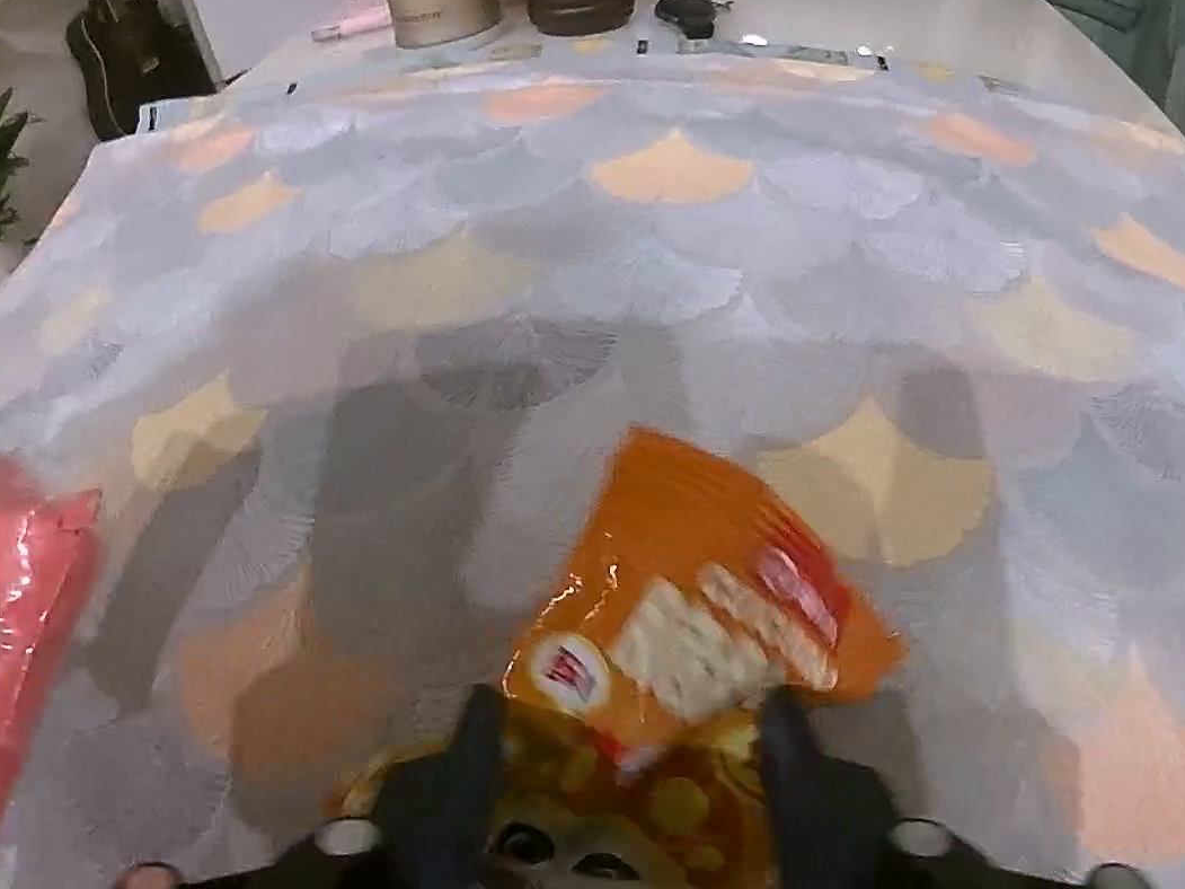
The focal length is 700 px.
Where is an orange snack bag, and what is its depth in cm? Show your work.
Pixel: (698, 597)
Edges: (658, 749), (784, 505)
Size in pixels = √((784 − 658)² + (749 − 505)²) = 275 px
Physical size ≈ 4.2 cm
Distance from the camera = focal length × physical size / size in pixels = 700 × 4.2 / 275 = 10.7 cm
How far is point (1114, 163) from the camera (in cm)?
23.6
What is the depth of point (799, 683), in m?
0.108
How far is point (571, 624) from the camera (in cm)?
10.1
